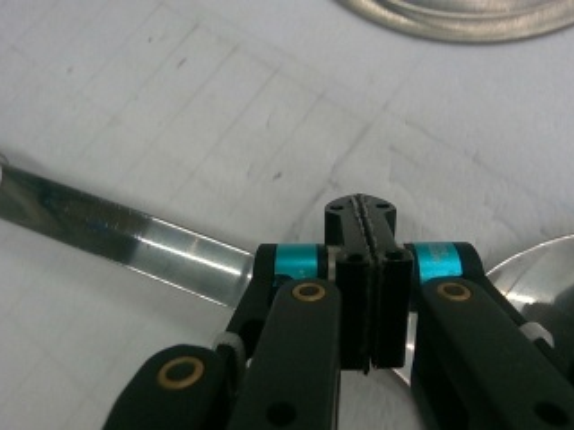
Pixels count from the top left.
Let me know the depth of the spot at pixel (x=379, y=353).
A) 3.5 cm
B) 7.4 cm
B

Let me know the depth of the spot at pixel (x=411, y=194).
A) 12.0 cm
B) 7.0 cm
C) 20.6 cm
A

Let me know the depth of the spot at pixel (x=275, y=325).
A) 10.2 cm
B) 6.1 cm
B

